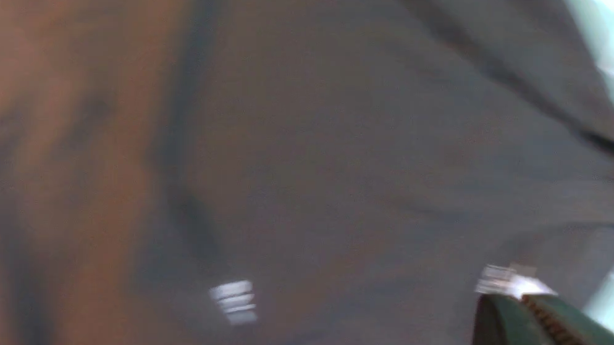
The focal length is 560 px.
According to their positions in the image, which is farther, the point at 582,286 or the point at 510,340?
the point at 582,286

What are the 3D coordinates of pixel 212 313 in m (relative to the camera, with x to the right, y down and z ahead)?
(-0.051, 0.076, 0.301)

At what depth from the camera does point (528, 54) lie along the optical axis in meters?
0.365

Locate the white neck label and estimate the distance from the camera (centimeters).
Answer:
[506,279], 33.9 centimeters

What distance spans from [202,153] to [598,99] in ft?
0.847

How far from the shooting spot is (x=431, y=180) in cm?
34.0

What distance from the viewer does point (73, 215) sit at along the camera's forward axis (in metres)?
0.297

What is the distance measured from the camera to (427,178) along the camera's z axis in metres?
0.340

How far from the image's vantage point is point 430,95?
34.9 centimetres

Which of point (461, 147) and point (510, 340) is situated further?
point (461, 147)

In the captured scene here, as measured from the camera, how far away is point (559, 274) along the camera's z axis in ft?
1.137

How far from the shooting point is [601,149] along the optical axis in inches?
14.26

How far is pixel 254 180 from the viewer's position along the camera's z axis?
0.318 metres

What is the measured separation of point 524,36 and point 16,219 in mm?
321

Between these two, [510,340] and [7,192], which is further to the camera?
[7,192]

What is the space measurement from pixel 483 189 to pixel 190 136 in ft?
0.591

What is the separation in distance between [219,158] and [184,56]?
6.2 centimetres

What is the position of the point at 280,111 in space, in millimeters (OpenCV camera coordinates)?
(-16, -36, 329)
